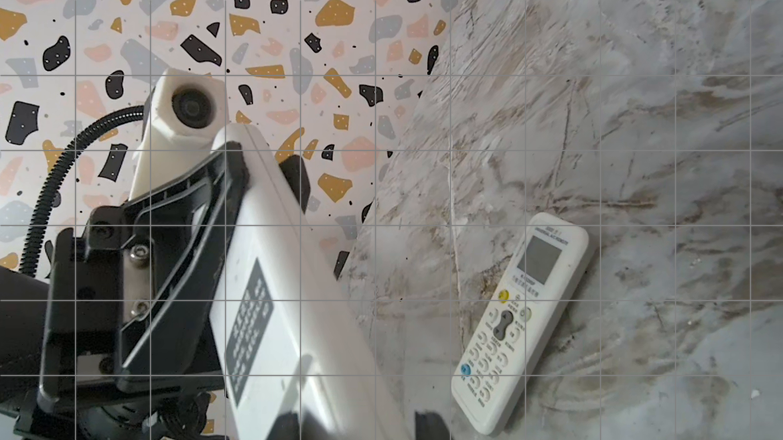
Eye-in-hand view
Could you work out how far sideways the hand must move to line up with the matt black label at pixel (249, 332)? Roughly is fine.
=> 1 inch to the left
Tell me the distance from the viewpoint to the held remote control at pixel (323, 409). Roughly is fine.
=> 3 inches
